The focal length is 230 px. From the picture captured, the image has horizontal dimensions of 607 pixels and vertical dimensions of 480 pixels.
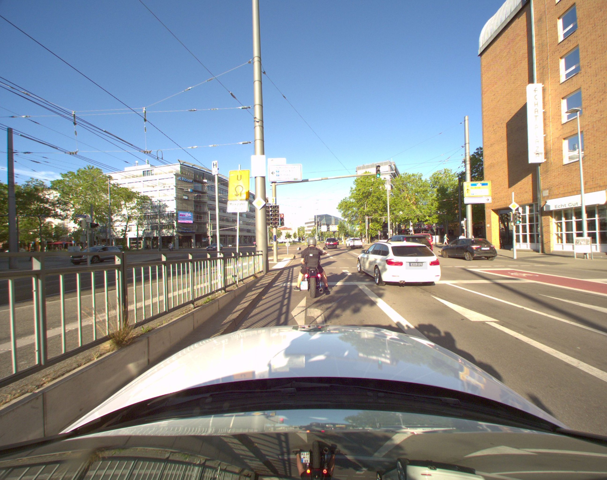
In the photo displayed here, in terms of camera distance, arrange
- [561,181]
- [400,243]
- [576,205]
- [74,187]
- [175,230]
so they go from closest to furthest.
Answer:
[400,243]
[576,205]
[561,181]
[74,187]
[175,230]

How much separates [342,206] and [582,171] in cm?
5314

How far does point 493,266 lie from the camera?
11.9 meters

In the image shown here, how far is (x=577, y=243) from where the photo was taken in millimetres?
13248

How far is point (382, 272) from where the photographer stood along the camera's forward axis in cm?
693

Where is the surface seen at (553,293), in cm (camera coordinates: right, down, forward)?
(663, 145, 612)

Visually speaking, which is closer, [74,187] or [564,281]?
[564,281]

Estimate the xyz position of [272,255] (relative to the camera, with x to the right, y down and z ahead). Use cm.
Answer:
(-341, 163, 2186)

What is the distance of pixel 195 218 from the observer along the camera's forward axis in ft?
235

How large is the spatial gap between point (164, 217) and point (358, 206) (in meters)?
56.6

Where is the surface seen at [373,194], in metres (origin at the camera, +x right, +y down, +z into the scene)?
(17.41, -11.43, 60.16)

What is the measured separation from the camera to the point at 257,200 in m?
9.86

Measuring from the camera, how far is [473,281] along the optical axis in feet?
25.8

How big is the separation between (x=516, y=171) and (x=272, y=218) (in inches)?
820

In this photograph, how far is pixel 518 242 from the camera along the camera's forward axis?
768 inches

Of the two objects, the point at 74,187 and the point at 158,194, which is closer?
the point at 74,187

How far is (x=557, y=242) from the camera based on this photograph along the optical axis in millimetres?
16340

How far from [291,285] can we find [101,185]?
65353 mm

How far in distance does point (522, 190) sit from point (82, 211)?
72631mm

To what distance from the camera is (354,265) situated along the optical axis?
515 inches

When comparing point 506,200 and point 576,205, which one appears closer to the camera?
point 576,205

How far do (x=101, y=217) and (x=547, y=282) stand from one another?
72.9 m

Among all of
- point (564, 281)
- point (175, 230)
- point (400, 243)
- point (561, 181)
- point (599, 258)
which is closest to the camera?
point (400, 243)
